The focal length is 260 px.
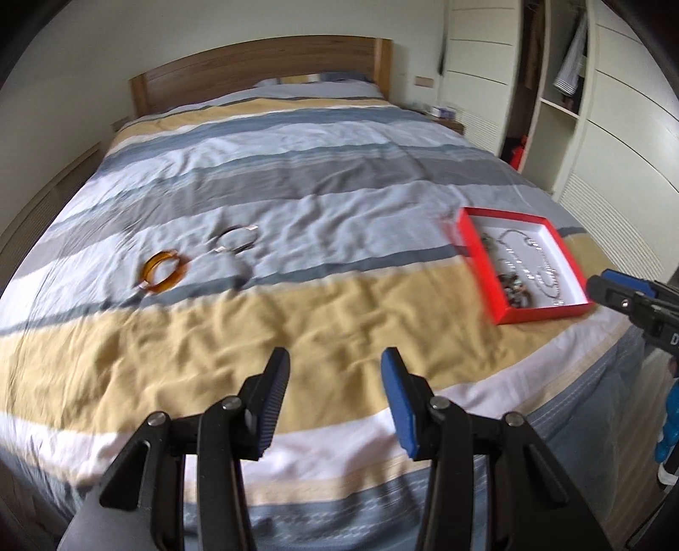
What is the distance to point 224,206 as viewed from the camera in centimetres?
42.6

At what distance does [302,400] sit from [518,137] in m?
1.914

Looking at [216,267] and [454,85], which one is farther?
[454,85]

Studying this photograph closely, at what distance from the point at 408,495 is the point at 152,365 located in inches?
11.20

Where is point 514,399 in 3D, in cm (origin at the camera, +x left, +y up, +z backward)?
(-18.3, -11.7, -20.3)

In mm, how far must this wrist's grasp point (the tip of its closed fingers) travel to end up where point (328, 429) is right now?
114

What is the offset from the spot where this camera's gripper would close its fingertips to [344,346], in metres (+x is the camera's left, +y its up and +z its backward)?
(-0.009, -0.027, -0.131)

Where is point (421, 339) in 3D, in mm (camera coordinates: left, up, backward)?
(-90, -58, -262)

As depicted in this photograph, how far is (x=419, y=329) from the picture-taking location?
0.270m

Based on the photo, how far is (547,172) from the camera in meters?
1.169

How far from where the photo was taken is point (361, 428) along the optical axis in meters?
0.204

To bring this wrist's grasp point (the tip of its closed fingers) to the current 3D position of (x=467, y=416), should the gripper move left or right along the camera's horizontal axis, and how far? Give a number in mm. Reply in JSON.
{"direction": "right", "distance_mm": 41}

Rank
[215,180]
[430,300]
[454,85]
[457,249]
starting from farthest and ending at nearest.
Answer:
[454,85] → [215,180] → [457,249] → [430,300]

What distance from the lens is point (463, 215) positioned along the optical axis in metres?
0.373

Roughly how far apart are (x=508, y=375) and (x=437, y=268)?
0.562ft

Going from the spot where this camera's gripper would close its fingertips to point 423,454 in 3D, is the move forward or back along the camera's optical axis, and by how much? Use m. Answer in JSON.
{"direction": "back", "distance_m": 0.068}

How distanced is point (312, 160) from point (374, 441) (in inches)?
22.59

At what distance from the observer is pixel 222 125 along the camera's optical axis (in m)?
0.922

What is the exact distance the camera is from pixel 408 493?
16.0 cm

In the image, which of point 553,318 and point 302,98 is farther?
point 302,98

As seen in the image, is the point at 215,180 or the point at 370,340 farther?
the point at 215,180

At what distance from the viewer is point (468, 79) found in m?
1.218

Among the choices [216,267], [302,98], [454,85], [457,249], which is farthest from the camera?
[454,85]

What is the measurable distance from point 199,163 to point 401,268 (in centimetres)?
62.6

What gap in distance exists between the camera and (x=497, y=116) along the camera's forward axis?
1.139 meters

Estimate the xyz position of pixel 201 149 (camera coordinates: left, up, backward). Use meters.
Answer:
(0.446, 0.452, -0.696)

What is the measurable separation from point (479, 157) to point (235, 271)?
0.749 meters
